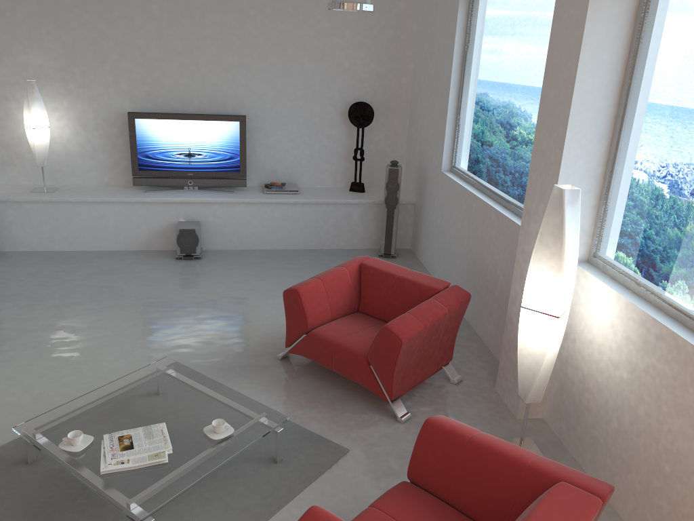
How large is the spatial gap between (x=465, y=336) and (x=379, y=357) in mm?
1595

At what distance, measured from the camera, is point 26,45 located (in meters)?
6.78

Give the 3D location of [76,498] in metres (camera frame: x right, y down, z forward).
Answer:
(-1.51, 1.33, 3.35)

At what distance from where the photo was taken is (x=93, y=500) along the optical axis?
3.35 metres

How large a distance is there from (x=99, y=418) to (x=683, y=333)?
3260 millimetres

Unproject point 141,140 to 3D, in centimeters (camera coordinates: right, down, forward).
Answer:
(-242, -142, 710)

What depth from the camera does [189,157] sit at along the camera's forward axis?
7.26 m

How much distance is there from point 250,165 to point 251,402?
4416mm

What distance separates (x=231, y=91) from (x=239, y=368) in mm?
3899

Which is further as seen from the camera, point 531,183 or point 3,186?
point 3,186

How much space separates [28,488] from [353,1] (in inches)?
158

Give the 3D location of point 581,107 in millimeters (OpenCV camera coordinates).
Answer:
(1392, -906, 3562)

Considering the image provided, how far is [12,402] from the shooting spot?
4189 mm

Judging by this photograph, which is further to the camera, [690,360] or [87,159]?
[87,159]

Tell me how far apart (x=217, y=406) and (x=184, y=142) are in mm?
4290

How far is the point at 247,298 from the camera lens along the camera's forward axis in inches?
238

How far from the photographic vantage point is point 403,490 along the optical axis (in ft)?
9.83

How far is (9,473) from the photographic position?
352 centimetres

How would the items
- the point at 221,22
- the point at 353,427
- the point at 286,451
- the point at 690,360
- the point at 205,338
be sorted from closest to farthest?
the point at 690,360 < the point at 286,451 < the point at 353,427 < the point at 205,338 < the point at 221,22

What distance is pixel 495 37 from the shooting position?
17.7 ft

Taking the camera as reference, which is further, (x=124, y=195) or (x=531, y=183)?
(x=124, y=195)

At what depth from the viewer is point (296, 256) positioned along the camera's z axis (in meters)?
7.25

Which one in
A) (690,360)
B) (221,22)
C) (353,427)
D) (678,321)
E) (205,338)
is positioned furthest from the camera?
(221,22)
